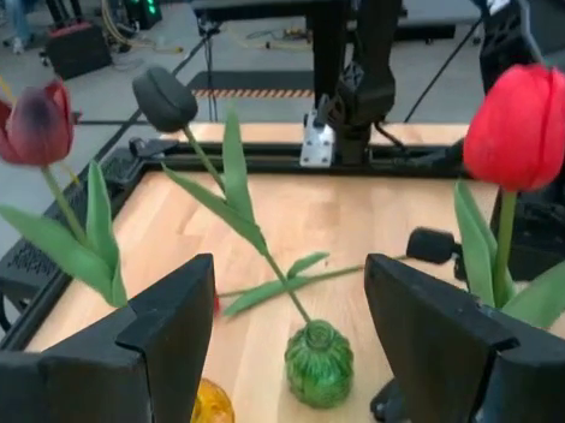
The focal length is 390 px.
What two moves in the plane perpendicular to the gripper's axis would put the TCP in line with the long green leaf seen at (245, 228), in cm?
Left by 2 centimetres, then down by 6 centimetres.

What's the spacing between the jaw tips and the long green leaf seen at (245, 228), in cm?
18 centimetres.

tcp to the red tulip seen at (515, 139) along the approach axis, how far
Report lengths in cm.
4 centimetres.

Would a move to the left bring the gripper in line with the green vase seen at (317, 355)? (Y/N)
N.

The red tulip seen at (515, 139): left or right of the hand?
Right.

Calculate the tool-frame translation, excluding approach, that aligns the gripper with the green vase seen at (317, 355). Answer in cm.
Right by 4 centimetres, then down by 18 centimetres.

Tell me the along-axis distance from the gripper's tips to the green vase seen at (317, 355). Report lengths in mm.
183 millimetres.

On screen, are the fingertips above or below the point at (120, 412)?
Above.

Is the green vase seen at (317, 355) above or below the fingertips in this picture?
Below.

